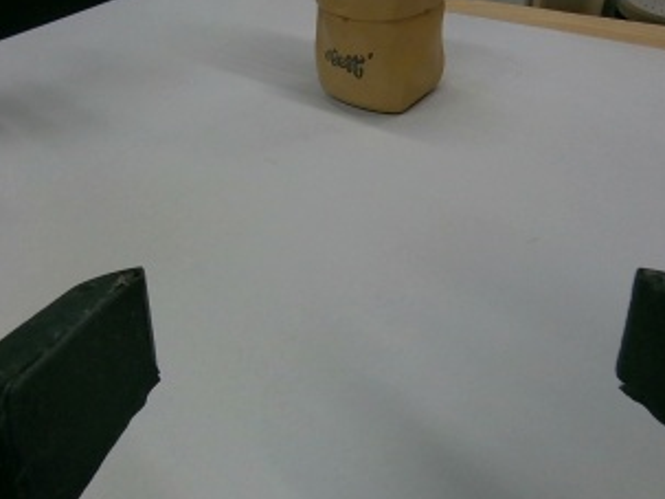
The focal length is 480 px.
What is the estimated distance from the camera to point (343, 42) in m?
0.28

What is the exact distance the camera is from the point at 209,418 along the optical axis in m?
0.17

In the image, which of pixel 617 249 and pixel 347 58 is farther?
pixel 347 58

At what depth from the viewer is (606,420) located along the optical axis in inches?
5.87

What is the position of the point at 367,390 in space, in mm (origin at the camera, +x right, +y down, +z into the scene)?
(13, 50, 168)

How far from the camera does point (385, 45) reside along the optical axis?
27.4cm

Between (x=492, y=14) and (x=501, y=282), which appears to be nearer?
(x=501, y=282)

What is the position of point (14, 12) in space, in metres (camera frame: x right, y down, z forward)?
(-0.377, -0.281, 0.570)

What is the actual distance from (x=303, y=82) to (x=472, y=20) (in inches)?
6.42

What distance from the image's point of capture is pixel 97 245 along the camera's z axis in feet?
0.81

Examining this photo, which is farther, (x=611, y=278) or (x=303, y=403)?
(x=611, y=278)

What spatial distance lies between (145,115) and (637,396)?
0.35 m

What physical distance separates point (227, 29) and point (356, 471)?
16.89 inches

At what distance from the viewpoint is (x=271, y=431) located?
6.38 inches

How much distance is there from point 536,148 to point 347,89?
12.1 cm

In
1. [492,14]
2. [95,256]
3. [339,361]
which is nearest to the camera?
[339,361]

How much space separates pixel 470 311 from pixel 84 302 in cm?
14.7

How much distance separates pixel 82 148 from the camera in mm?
324

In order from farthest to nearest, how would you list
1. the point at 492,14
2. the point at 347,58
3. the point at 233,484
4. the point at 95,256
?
the point at 492,14, the point at 347,58, the point at 95,256, the point at 233,484

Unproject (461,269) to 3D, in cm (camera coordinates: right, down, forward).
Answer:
(5.5, 0.8, 20.3)

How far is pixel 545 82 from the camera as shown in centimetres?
31.0

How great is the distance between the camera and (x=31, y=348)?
0.06 metres

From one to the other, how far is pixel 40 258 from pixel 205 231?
8.6cm
